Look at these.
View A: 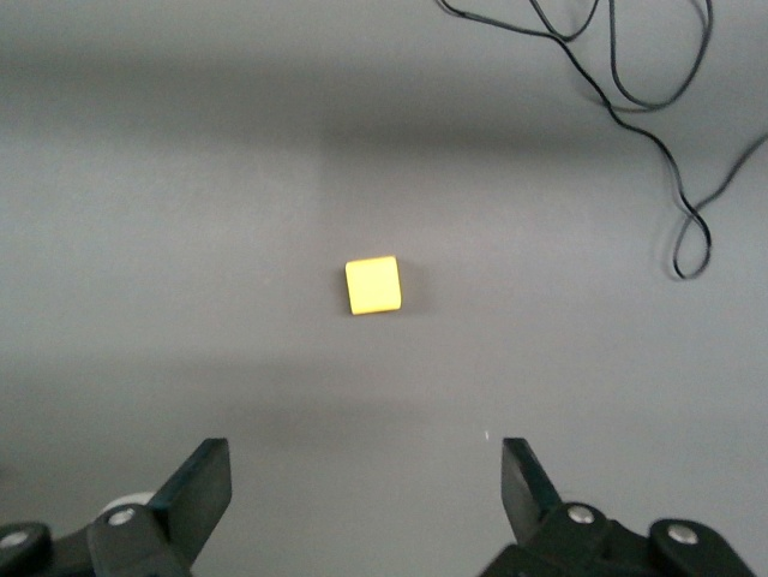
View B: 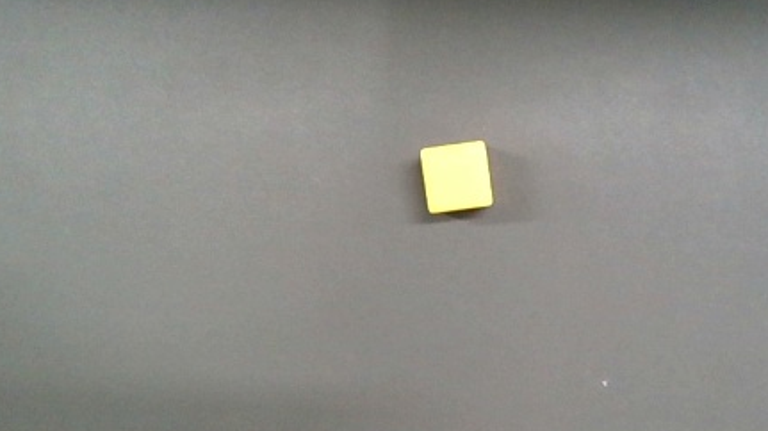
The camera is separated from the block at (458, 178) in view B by 53 cm.
